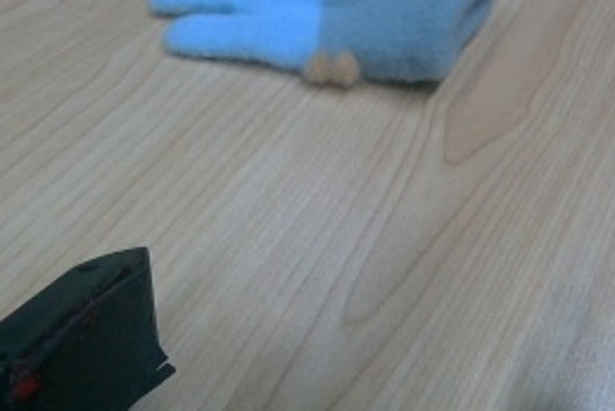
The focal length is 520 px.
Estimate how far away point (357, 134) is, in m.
0.158
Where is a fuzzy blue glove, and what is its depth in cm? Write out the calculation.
Position in the image: (340, 24)
Opposite edges: (169, 28), (476, 28)
Size in the image = 476 − 169 = 307 px
Actual size ≈ 10.9 cm
Distance = focal length × actual size / size in the image = 520 × 10.9 / 307 = 18.5 cm
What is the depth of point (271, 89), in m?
0.173
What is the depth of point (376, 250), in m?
0.134
